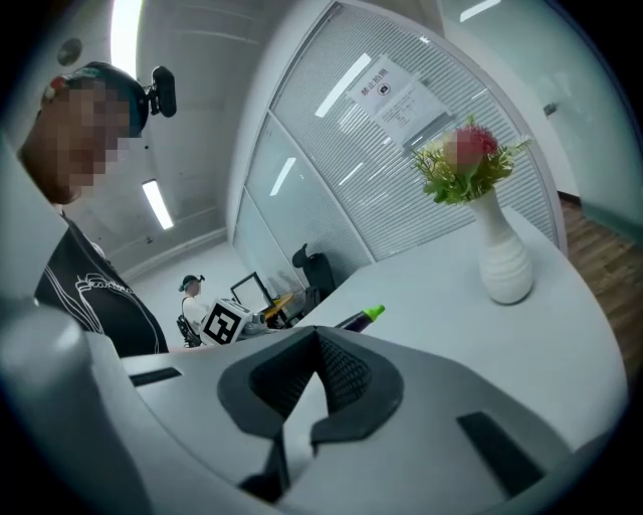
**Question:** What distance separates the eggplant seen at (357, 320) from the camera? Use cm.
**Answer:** It's about 21.8 centimetres away.

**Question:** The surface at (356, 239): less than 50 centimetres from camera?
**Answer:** No.

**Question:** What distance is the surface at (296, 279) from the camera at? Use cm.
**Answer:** It's roughly 200.1 centimetres from the lens.

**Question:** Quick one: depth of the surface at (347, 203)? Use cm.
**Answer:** Roughly 104.4 centimetres.

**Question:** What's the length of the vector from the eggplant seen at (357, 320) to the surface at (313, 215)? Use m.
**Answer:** Approximately 1.184 metres.

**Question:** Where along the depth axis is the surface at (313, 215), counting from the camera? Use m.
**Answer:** About 1.309 metres.

